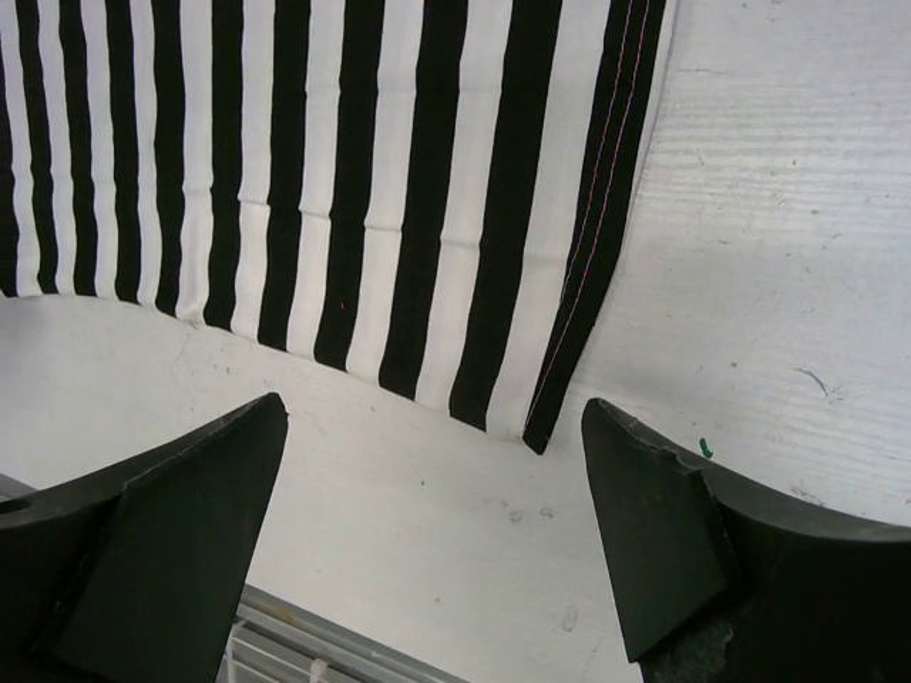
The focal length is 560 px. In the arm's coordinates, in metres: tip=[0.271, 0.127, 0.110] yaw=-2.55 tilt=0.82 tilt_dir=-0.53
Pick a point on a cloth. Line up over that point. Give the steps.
Cloth: at (375, 188)
Spot straight below the gripper: (537, 356)
Error right in the picture ~ -0.077 m
Error up in the picture ~ 0.071 m
Picture right, in the arm's axes = (cos(yaw), sin(yaw)) = (cos(-2.55), sin(-2.55)) = (-0.830, -0.558)
Picture up, in the arm's axes = (-sin(yaw), cos(yaw)) = (0.558, -0.830)
Move = error right * picture right + error up * picture up = -0.077 * (-0.830, -0.558) + 0.071 * (0.558, -0.830) = (0.104, -0.016) m
Target = tip + move = (0.271, 0.127) + (0.104, -0.016) = (0.375, 0.111) m
Distance to move = sqrt(0.104**2 + (-0.016)**2) = 0.105 m
Lined up already (within 0.02 m)? 0.105 >= 0.02, so no
